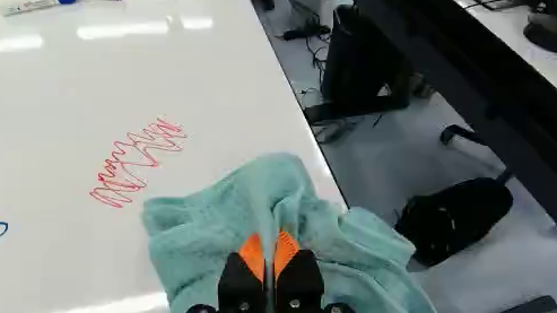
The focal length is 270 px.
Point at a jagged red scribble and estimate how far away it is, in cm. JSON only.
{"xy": [135, 159], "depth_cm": 28.2}
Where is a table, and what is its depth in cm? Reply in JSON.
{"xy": [31, 141], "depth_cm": 28.8}
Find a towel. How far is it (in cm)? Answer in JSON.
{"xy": [199, 253], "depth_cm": 20.0}
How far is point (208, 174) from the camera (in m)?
0.277
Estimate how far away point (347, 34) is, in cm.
114.1
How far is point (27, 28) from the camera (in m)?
0.393
